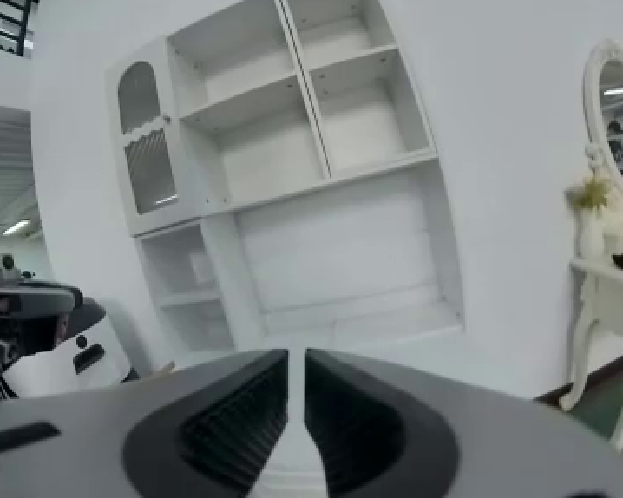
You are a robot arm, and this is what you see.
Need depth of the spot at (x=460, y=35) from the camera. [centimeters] About 71.5 centimeters.
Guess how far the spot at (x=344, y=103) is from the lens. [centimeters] It's 83.9 centimeters away.
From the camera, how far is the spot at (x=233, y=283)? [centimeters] Close to 86.4 centimeters.
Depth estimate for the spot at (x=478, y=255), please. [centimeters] About 88.6 centimeters.
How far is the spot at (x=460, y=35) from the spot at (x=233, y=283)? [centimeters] I'd say 122.5 centimeters.
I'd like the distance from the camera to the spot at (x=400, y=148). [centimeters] 84.8 centimeters.
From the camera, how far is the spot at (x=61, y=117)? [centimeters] Close to 99.4 centimeters.
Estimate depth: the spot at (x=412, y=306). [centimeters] That's 93.3 centimeters.
